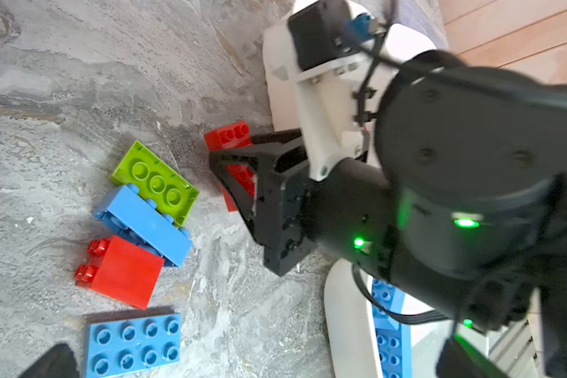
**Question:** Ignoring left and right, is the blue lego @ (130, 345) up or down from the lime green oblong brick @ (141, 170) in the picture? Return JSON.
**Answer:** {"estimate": "down"}

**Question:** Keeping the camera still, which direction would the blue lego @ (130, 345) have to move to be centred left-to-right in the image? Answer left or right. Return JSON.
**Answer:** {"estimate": "right"}

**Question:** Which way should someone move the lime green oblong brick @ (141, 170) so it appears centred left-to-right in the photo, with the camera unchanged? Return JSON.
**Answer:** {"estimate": "right"}

